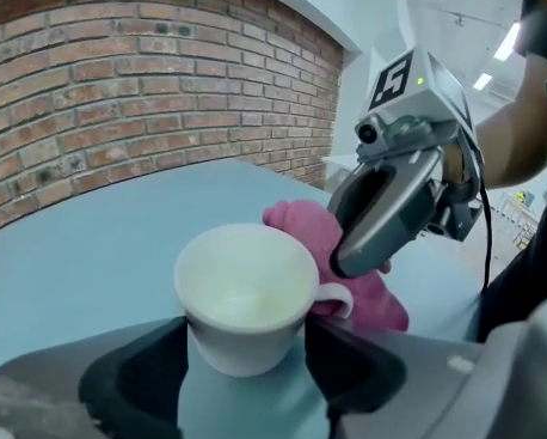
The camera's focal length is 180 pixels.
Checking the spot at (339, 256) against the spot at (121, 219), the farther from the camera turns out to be the spot at (121, 219).
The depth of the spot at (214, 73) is 0.461 meters.
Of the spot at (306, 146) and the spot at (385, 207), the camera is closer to the spot at (385, 207).
